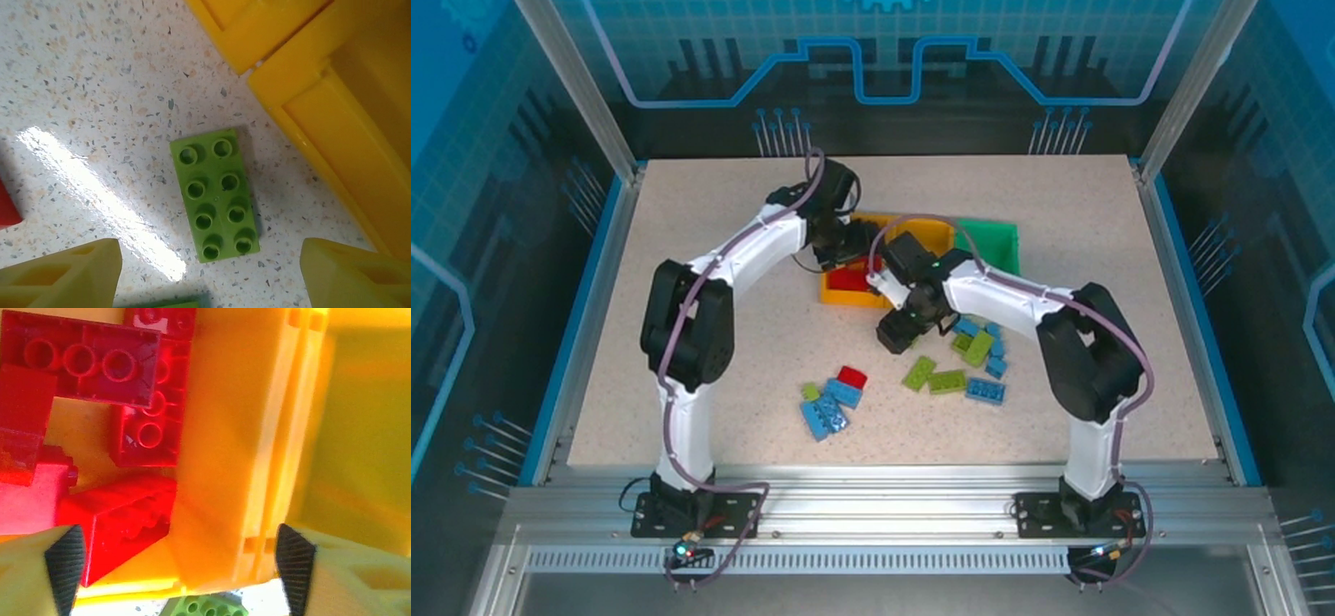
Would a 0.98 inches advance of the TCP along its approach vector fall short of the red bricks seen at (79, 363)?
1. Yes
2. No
1.

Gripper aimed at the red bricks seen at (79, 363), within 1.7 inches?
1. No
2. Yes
1.

